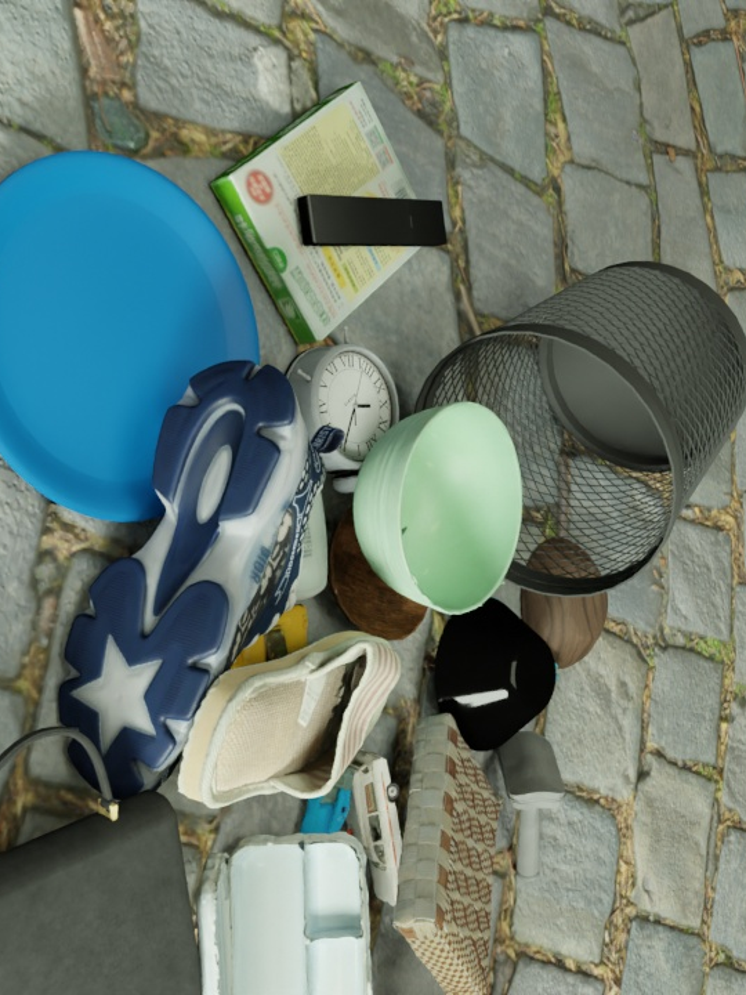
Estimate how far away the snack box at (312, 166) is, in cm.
93.3
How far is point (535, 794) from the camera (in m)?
1.028
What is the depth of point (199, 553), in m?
0.733
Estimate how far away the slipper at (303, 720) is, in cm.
80.8
